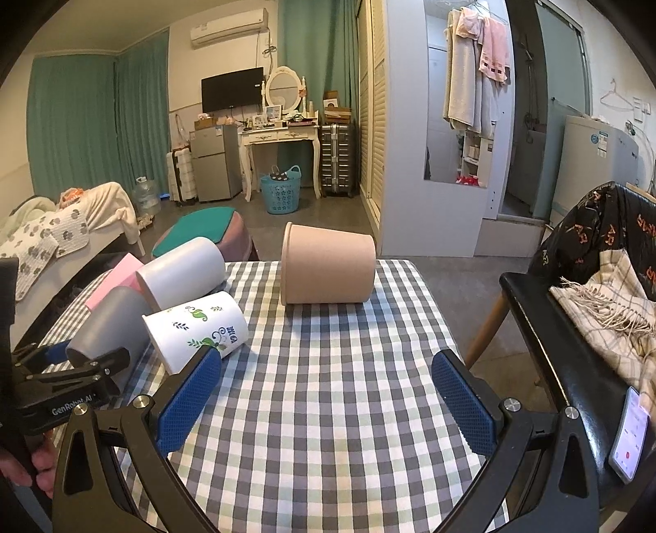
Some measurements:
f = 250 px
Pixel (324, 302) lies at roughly 0.26 metres from the camera.
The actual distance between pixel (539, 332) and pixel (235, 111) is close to 2.99 metres.
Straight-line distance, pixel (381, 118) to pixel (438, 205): 0.61 metres.
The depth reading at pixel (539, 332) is 0.29 metres.
